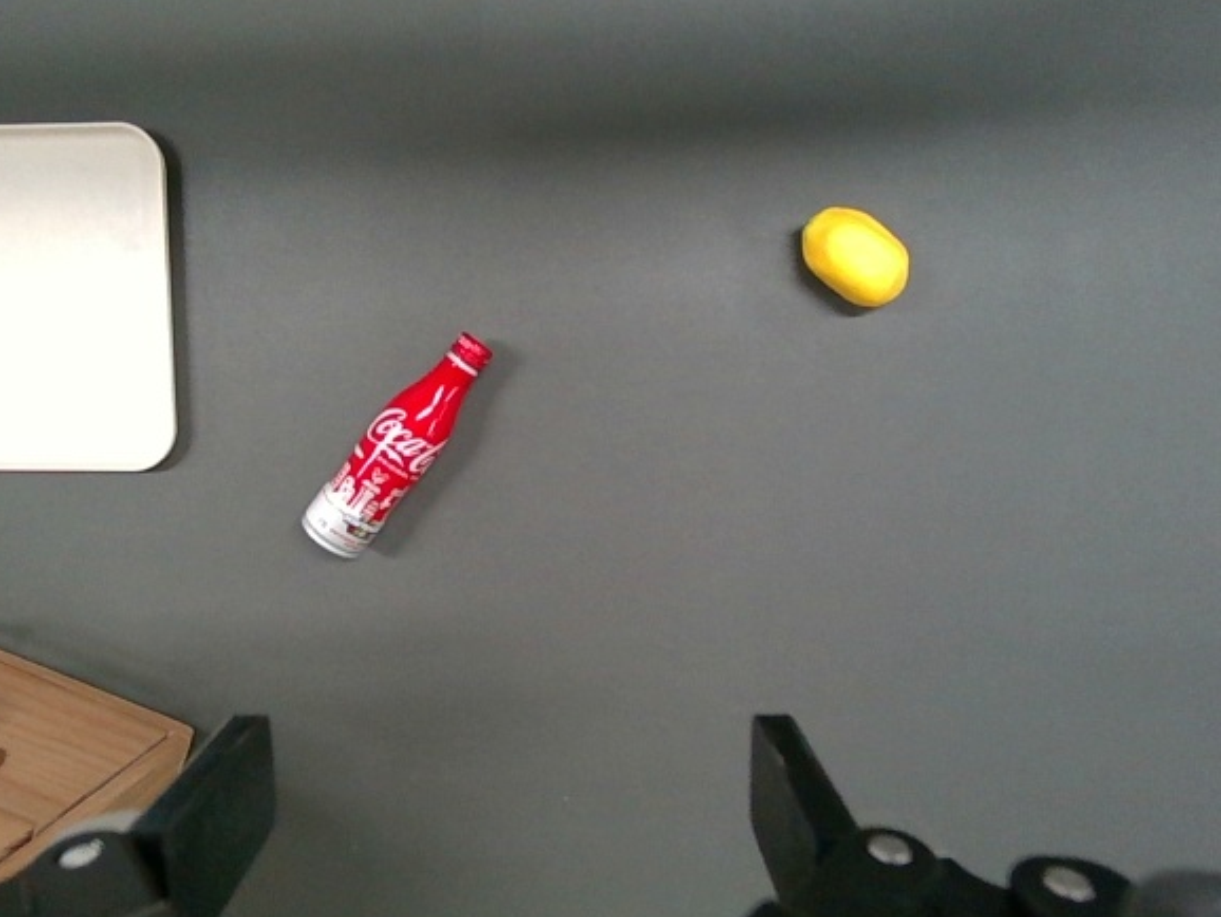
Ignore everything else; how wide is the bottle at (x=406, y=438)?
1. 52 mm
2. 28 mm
1.

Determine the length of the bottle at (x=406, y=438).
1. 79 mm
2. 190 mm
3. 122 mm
2.

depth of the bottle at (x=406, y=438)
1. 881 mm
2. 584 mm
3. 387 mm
2.

